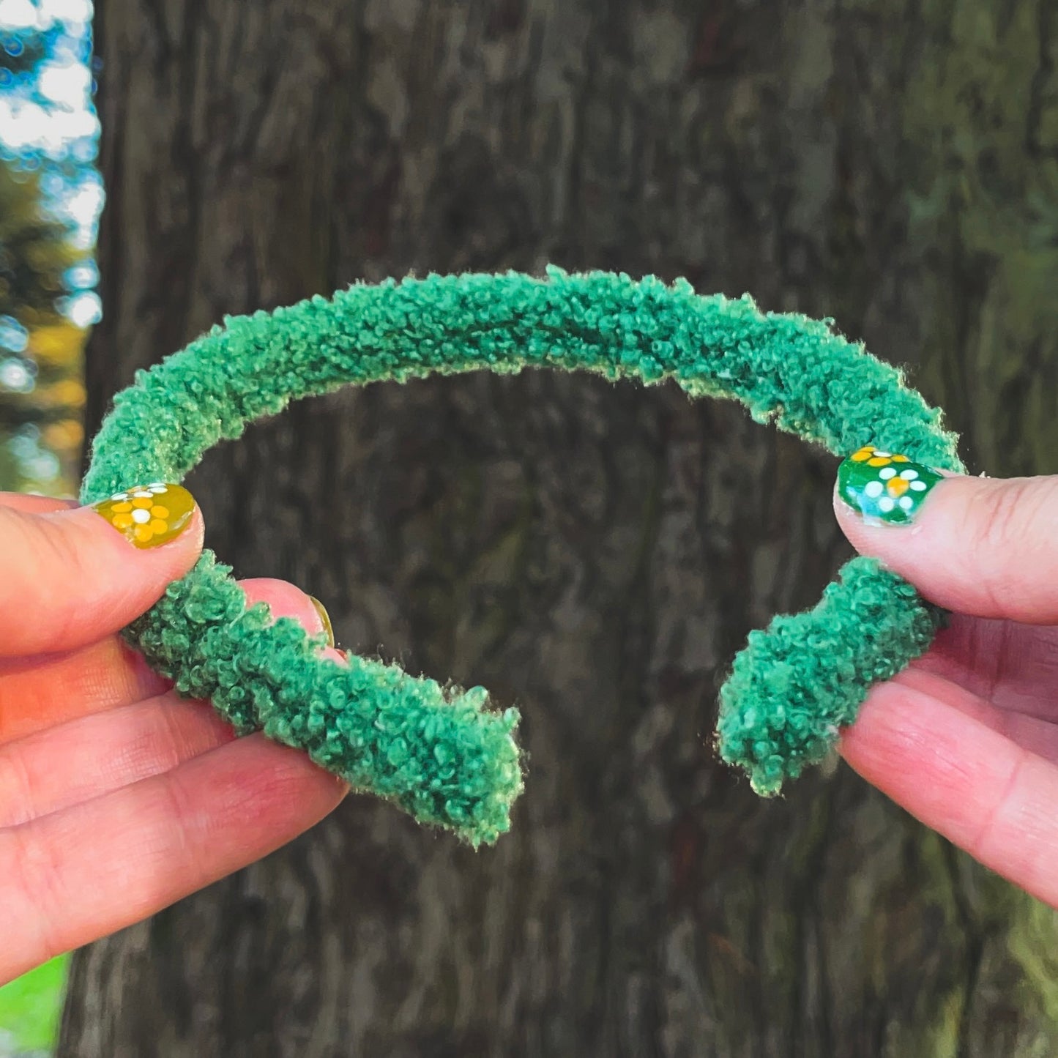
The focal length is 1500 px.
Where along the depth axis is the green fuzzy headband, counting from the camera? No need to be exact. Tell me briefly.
Around 23 centimeters.

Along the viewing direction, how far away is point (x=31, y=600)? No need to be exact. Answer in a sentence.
It's about 21 centimeters away.

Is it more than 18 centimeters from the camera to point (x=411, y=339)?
yes

